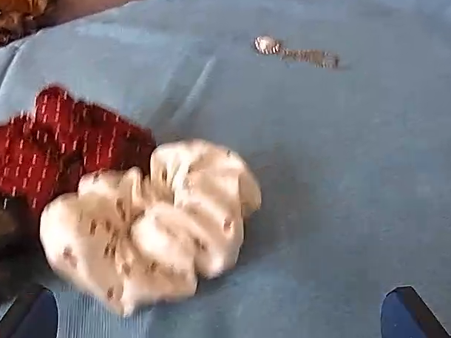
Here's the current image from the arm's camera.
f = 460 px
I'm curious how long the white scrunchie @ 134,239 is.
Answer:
0.097 meters
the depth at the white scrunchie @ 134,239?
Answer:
0.187 meters
